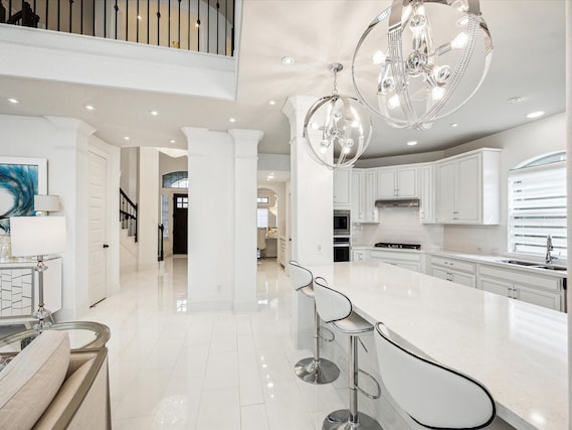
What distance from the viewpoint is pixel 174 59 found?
8.89 ft

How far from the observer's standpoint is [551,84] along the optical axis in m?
2.49

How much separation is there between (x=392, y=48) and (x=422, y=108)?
7.77 ft

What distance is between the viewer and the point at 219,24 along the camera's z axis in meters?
3.73

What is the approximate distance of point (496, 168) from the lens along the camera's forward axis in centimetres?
384

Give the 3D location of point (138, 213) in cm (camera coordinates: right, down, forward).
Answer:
(-401, -3, 691)

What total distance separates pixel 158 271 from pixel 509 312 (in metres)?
7.07

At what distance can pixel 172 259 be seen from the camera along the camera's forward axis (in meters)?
8.82

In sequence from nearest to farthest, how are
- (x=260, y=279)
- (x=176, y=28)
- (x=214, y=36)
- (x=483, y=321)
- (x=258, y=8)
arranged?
(x=483, y=321)
(x=258, y=8)
(x=214, y=36)
(x=176, y=28)
(x=260, y=279)

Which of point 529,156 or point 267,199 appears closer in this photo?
point 529,156

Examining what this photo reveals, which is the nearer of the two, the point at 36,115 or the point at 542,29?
the point at 542,29

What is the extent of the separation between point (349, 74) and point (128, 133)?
11.3 ft

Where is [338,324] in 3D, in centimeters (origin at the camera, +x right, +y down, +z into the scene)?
(33, 70, 166)

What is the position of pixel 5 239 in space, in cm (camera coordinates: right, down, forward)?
(-349, 30, 314)

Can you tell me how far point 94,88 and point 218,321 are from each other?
10.2ft

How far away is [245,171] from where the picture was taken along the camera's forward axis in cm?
396

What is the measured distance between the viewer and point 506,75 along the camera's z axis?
7.76ft

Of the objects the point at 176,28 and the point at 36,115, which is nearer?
the point at 36,115

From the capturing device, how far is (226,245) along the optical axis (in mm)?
4049

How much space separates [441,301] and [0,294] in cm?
445

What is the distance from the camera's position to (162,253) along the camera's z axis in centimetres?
848

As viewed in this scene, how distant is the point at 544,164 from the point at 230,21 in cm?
478

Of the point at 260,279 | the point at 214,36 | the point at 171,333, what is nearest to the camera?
the point at 171,333
